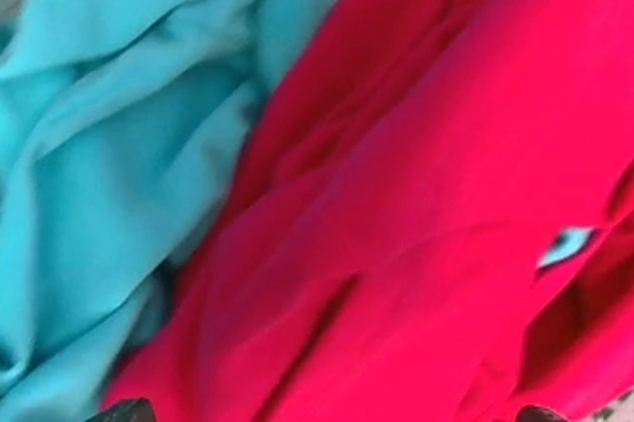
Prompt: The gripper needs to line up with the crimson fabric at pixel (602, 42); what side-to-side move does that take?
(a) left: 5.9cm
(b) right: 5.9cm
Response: (b)

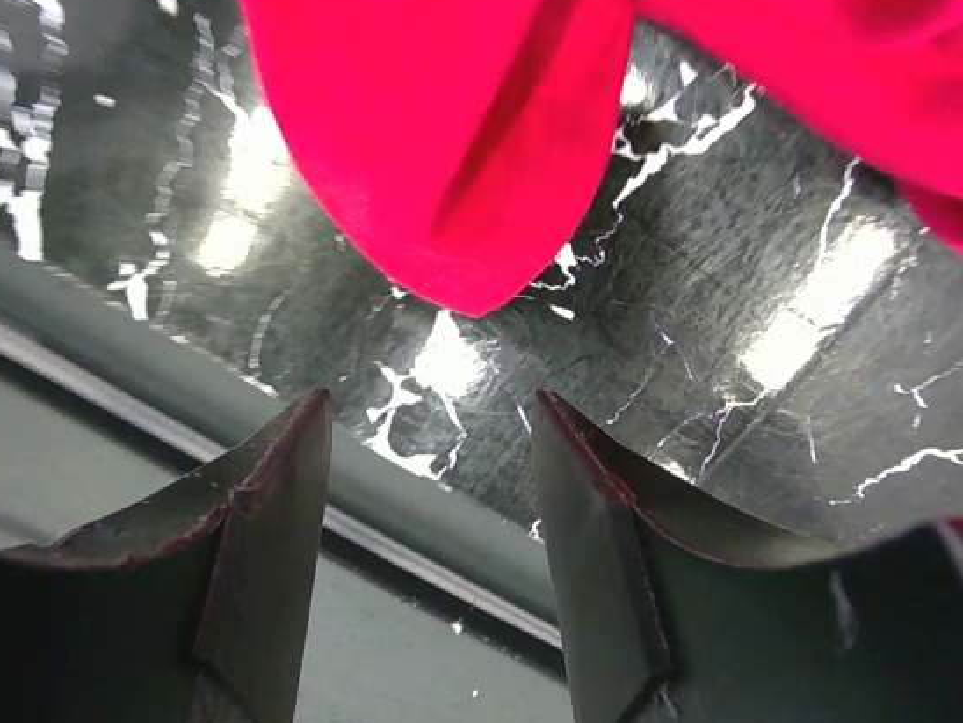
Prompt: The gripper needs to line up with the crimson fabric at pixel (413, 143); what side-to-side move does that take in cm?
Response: Left: 0.3cm.

